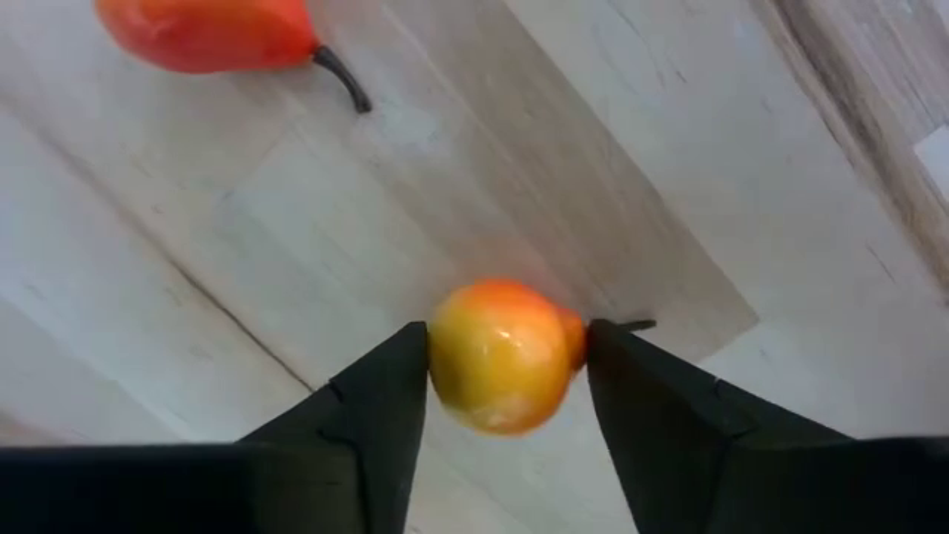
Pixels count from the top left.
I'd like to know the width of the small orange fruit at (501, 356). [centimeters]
Close to 3.1 centimeters.

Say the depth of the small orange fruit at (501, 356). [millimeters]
It's 92 millimeters away.

